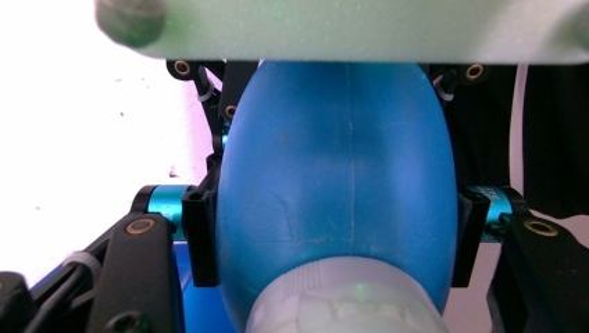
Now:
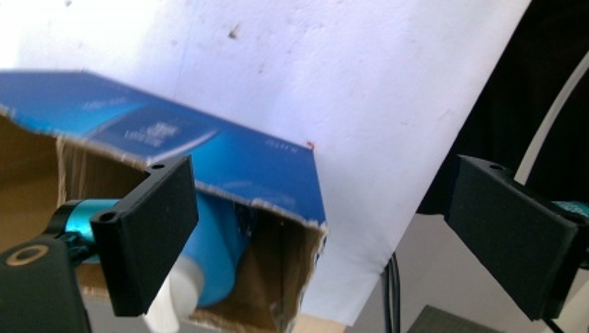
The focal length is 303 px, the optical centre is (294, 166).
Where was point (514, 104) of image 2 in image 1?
[473, 95]
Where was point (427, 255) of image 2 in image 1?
hidden
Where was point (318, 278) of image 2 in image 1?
out of view
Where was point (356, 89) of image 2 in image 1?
hidden
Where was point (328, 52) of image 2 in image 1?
hidden
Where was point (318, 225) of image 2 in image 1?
out of view
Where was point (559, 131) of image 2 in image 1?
[532, 102]
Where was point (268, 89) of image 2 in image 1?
hidden
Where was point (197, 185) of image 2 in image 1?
out of view
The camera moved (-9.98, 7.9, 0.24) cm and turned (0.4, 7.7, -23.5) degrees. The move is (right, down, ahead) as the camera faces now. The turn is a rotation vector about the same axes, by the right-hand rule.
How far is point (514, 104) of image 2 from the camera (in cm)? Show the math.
Same point in image 1: (473, 95)
Lens distortion: small
Corrected for the turn = (473, 95) rotated by (-0.4, -7.7, 23.5) degrees = (434, 166)
Shift in x = 434 - 514 = -80 px
Pixels from centre = 434 - 294 = 140 px
Depth = (focal length × move right - pixels from centre × move ahead) / shift = (303 × (-9.98) - 140 × 0.24) / (-80) = (-3023.94 - 33.6) / (-80) = -3057.54 / (-80) = 38.2 cm
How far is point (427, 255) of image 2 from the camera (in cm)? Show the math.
Same point in image 1: hidden, so can't triangulate
Depth by eye ≈ 111.4 cm
